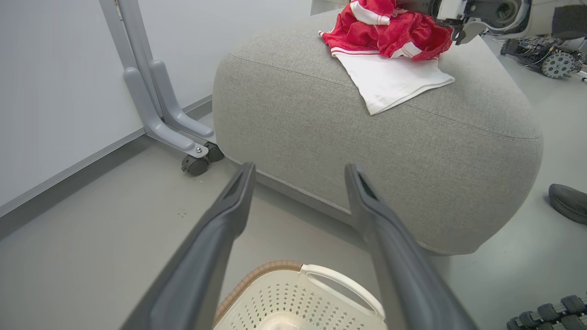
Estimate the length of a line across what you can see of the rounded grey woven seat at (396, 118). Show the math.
Physical size ≈ 49.1 cm
Endpoints: (236, 50), (534, 178)
Size in the image = √((534 - 236)² + (178 - 50)²) = 324 px
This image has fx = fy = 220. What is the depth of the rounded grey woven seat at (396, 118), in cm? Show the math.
Distance from the camera = focal length · physical size / size in the image = 220 · 49.1 / 324 = 33.3 cm
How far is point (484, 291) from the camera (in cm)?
43.8
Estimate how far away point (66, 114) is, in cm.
43.5
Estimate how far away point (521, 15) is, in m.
0.231
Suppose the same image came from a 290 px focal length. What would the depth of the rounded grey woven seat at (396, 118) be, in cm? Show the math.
Distance from the camera = focal length · physical size / size in the image = 290 · 49.1 / 324 = 43.9 cm
